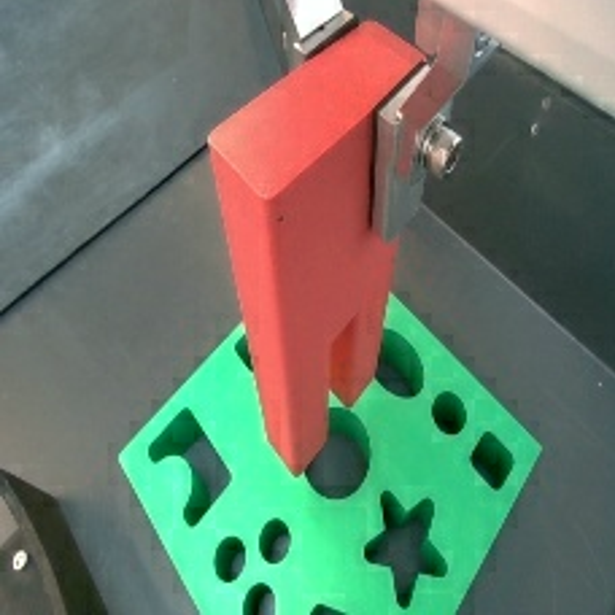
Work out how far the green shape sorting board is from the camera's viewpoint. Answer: 29.7 centimeters
